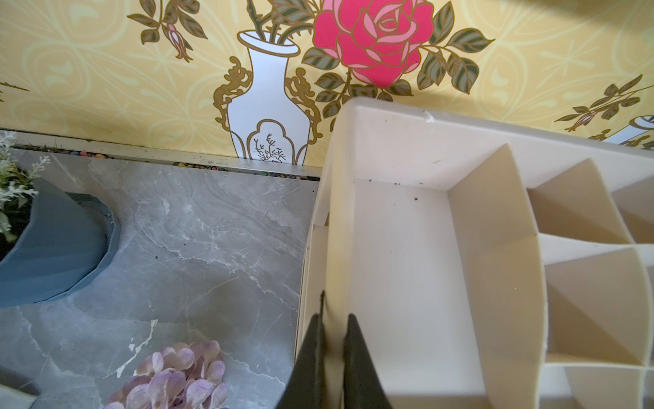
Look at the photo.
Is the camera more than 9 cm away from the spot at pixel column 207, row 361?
Yes.
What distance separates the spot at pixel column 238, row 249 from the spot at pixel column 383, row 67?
roughly 30.3 cm
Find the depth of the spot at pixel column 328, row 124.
The depth is 34.9 cm.
